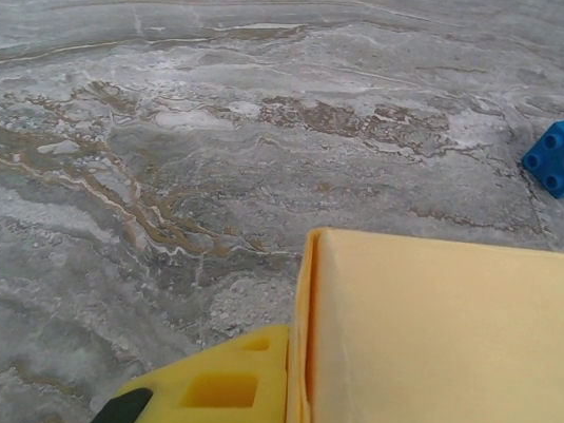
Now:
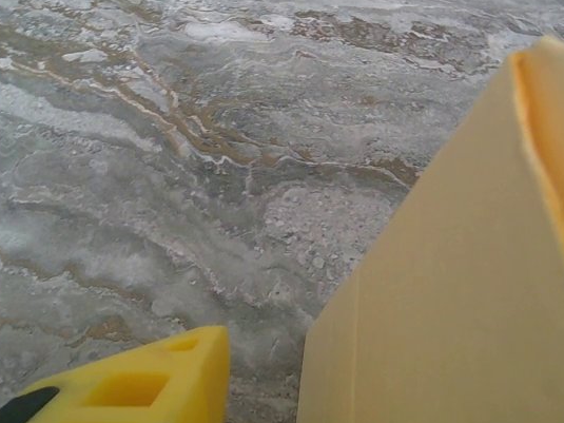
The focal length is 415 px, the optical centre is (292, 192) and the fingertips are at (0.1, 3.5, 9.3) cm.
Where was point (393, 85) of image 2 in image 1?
[351, 171]
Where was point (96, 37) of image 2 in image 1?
[71, 128]
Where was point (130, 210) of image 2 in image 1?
[81, 303]
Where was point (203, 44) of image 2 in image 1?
[171, 133]
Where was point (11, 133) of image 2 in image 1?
out of view
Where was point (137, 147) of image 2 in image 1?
[96, 238]
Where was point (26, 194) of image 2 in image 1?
out of view
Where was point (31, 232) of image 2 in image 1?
out of view
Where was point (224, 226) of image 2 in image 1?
[169, 319]
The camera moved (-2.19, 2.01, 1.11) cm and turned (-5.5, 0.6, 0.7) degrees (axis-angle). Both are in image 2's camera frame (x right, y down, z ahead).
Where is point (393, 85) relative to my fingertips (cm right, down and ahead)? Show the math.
In image 1: (351, 171)
Lens distortion: small
With the camera's turn undone = (351, 171) rotated by (5.5, -0.6, -0.7) degrees = (347, 130)
Disparity in x = 347 - 393 = -46 px
Pixels from centre = 347 - 292 = 55 px
Depth = (focal length * move right - pixels from centre * move ahead) / disparity = (415 * (-2.19) - 55 * 1.11) / (-46) = (-908.85 - 61.05) / (-46) = -969.9 / (-46) = 21.1 cm
Right of the camera = (x - centre x) * depth / focal length = (393 - 292) * 21.1 / 415 = 5.1 cm
Down from the camera = (y - centre y) * depth / focal length = (85 - 192) * 21.1 / 415 = -5.4 cm
Offset = (right, down, depth) - fingertips = (5.1, -5.4, 21.1) - (0.1, 3.5, 9.3) = (5.0, -8.9, 11.8) cm
Would the fingertips close on that exact spot? no
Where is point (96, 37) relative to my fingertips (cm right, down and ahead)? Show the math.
In image 1: (71, 128)
Lens distortion: small
With the camera's turn undone = (71, 128) rotated by (5.5, -0.6, -0.7) degrees = (60, 89)
Disparity in y = 89 - 37 = 52 px
Pixels from centre = 89 - 192 = -103 px
Depth = (focal length * move down - pixels from centre * move ahead) / disparity = (415 * 2.01 - (-103) * 1.11) / 52 = (834.15 - (-114.33)) / 52 = 948.48 / 52 = 18.2 cm
Right of the camera = (x - centre x) * depth / focal length = (96 - 292) * 18.2 / 415 = -8.6 cm
Down from the camera = (y - centre y) * depth / focal length = (37 - 192) * 18.2 / 415 = -6.8 cm
Offset = (right, down, depth) - fingertips = (-8.6, -6.8, 18.2) - (0.1, 3.5, 9.3) = (-8.7, -10.3, 8.9) cm
Would the fingertips close on that exact spot? no
